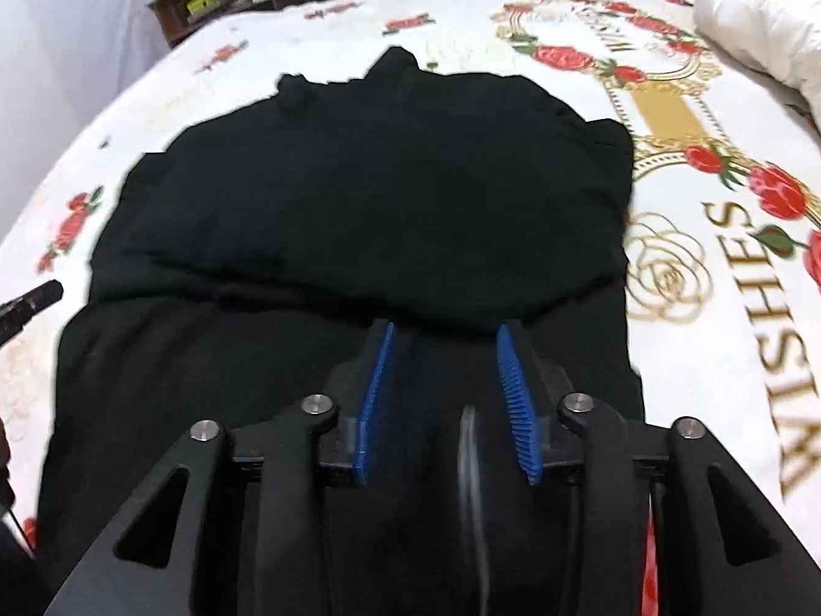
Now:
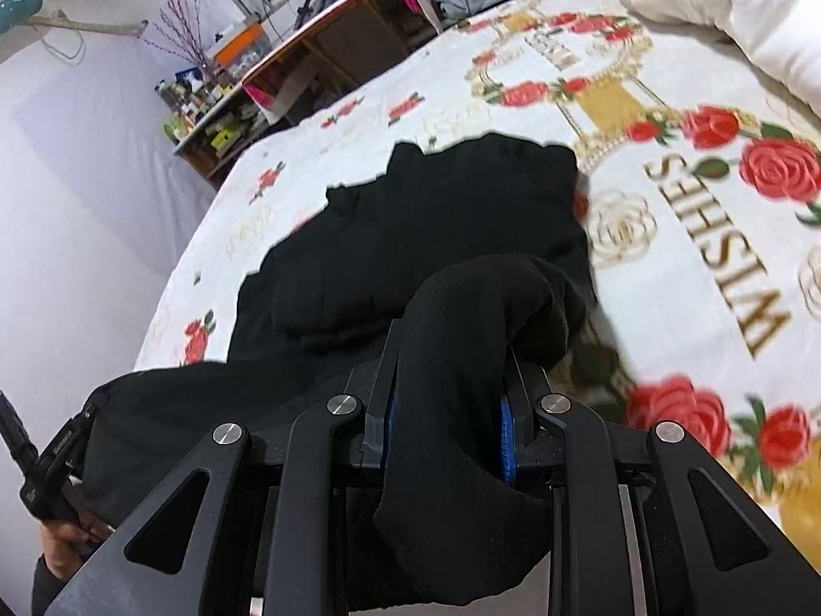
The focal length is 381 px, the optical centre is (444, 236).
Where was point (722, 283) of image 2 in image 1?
[772, 392]
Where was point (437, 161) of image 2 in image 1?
[438, 84]
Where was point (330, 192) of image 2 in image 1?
[283, 80]
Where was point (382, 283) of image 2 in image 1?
[307, 231]
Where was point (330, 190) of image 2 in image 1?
[285, 77]
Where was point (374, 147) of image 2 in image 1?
[355, 51]
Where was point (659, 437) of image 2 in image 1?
on the gripper
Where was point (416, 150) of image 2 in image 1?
[412, 63]
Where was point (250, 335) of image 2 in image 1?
[121, 240]
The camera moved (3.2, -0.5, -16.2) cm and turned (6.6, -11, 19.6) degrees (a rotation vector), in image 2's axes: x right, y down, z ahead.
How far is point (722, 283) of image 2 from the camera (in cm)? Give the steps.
Same point in image 1: (772, 392)
Lens distortion: too large to triangulate
Depth by eye ≈ 27.6 cm
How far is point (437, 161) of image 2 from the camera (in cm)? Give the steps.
Same point in image 1: (438, 84)
Lens distortion: too large to triangulate
Depth by eye ≈ 55.2 cm
